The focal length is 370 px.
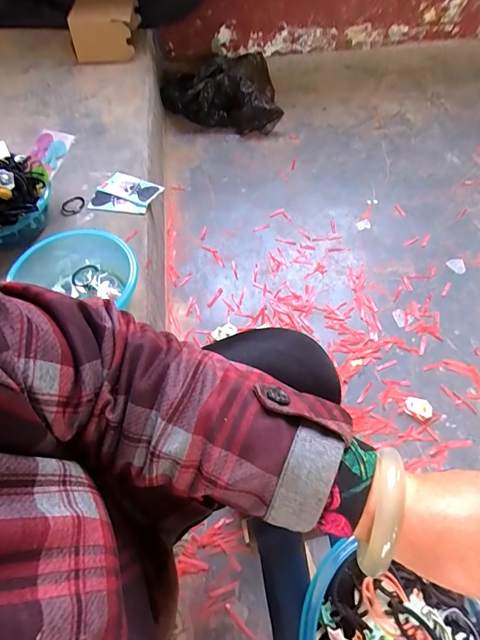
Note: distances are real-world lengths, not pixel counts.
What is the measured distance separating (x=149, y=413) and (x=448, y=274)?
0.928 m

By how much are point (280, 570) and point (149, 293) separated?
1.696ft

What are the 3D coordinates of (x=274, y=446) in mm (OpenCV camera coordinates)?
(22, 79, 232)

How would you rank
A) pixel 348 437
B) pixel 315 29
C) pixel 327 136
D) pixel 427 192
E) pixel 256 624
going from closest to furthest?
pixel 348 437
pixel 256 624
pixel 427 192
pixel 327 136
pixel 315 29

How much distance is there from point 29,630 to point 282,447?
0.483ft

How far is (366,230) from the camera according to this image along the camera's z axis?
1.042 m

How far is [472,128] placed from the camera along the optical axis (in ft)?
4.084

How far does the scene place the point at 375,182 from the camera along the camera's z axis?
3.700ft

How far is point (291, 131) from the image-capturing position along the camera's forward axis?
49.06 inches

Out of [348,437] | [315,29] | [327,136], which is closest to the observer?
[348,437]

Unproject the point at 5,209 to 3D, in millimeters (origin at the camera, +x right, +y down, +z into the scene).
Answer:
(-439, -207, 691)

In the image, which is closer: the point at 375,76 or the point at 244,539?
the point at 244,539

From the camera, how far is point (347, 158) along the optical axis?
1.183 meters

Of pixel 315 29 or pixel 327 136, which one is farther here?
pixel 315 29

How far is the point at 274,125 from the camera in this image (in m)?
1.223

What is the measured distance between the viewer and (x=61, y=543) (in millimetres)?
193

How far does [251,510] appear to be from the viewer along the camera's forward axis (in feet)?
0.814

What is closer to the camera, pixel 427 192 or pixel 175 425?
pixel 175 425

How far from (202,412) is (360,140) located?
1.249 m

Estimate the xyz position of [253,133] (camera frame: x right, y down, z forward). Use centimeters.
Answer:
(4.3, -61.7, 122.6)

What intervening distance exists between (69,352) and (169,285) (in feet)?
2.417

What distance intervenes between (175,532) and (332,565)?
0.532 ft

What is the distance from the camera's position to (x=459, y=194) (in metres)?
1.096
